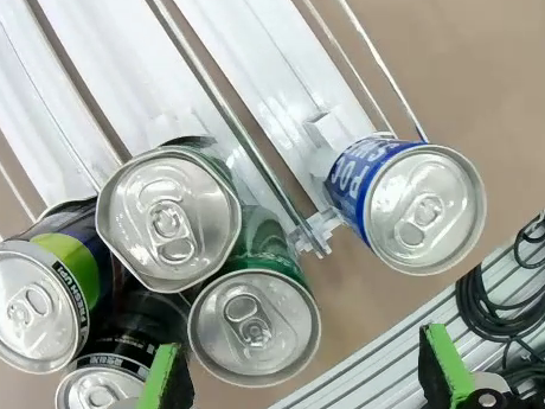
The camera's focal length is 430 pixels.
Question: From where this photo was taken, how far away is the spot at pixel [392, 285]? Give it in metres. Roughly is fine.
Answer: approx. 0.31 metres

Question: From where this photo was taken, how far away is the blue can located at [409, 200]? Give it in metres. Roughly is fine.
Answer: approx. 0.15 metres

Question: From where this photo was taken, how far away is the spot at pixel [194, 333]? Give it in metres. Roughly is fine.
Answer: approx. 0.16 metres

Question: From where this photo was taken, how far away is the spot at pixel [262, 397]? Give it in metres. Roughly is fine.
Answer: approx. 0.32 metres

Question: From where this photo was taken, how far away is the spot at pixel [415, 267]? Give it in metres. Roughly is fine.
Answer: approx. 0.16 metres

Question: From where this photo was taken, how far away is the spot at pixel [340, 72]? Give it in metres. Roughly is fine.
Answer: approx. 0.28 metres

